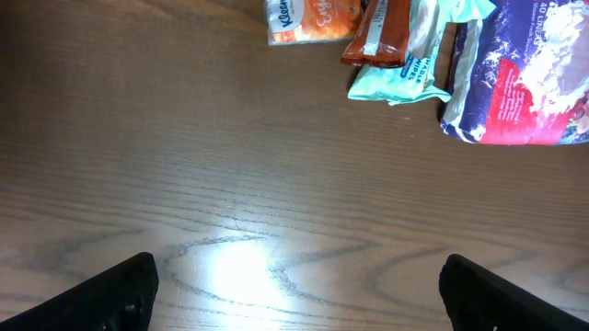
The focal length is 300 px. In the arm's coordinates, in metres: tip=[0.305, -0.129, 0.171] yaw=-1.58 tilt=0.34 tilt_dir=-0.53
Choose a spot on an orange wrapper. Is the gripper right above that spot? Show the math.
Orange wrapper: at (306, 21)
Spot straight below the gripper: (261, 170)
Error right in the picture ≈ 0.032 m
Error up in the picture ≈ 0.119 m
Picture right, in the arm's axes = (cos(yaw), sin(yaw)) = (cos(-1.58), sin(-1.58)) = (-0.009, -1.000)
Picture up, in the arm's axes = (-sin(yaw), cos(yaw)) = (1.000, -0.009)
Move = error right * picture right + error up * picture up = 0.032 * (-0.009, -1.000) + 0.119 * (1.000, -0.009) = (0.119, -0.033) m
Target = tip + move = (0.305, -0.129) + (0.119, -0.033) = (0.424, -0.162) m
Length of the move = sqrt(0.119^2 + (-0.033)^2) = 0.123 m
Lined up (within 0.02 m)? 0.123 >= 0.02, so no
